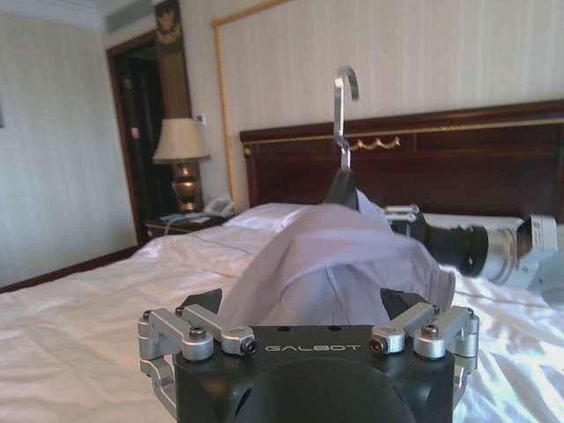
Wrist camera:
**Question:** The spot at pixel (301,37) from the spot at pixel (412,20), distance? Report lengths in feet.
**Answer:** 2.2

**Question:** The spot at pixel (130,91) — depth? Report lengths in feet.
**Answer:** 11.7

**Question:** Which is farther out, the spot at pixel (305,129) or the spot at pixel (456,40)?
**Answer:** spot at pixel (305,129)

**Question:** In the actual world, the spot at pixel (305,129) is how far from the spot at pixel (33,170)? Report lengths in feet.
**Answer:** 8.2

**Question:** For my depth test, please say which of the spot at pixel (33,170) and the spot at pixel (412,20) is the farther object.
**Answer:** spot at pixel (33,170)

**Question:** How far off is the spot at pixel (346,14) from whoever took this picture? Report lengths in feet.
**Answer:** 6.5

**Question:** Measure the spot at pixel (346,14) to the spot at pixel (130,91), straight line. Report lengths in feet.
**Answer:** 8.2

